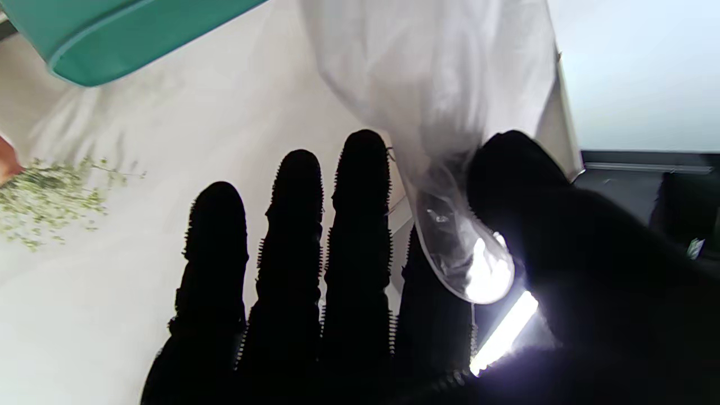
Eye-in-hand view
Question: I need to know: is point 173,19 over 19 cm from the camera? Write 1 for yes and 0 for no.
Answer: 1

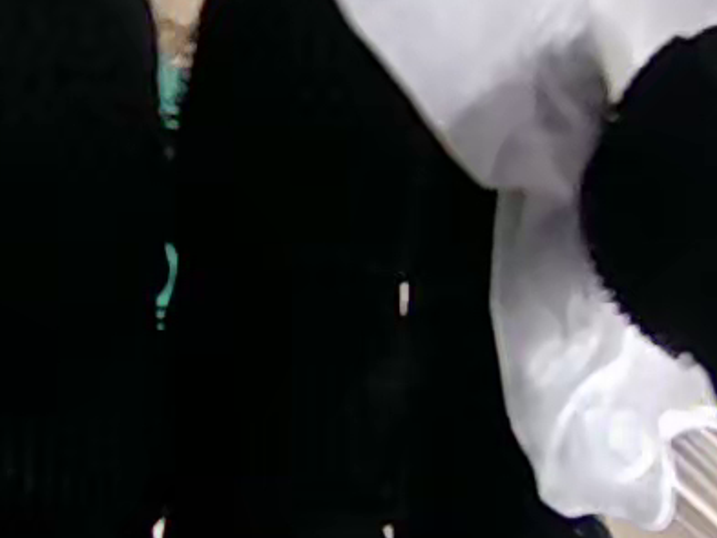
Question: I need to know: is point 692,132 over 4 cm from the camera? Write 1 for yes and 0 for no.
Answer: 1

